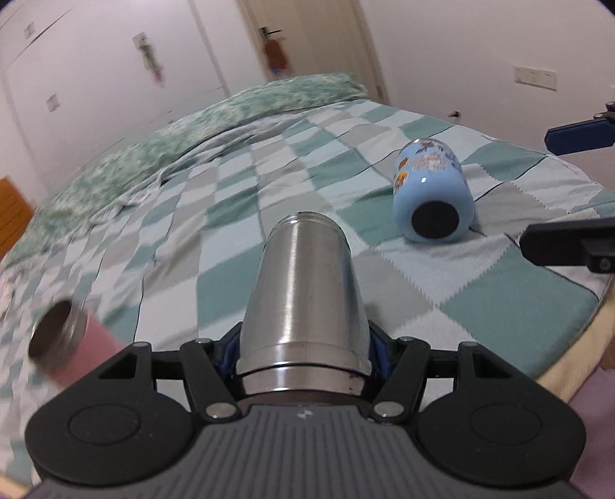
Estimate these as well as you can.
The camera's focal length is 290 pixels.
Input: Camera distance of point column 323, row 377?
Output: 3.5in
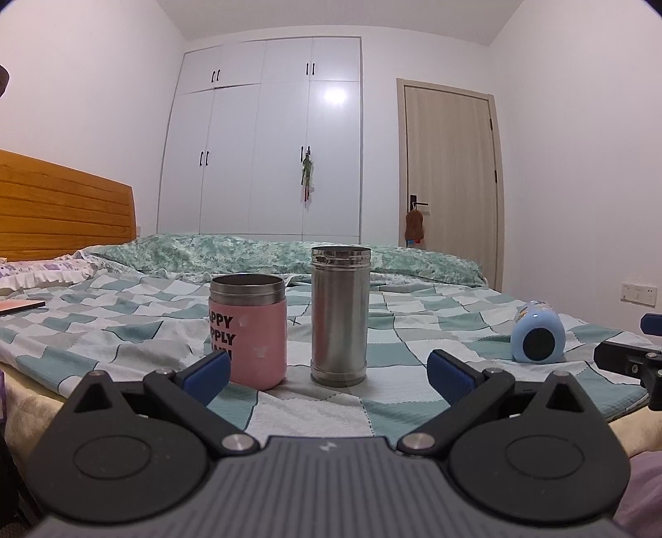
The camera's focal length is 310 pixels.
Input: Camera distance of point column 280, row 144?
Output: 91.1in
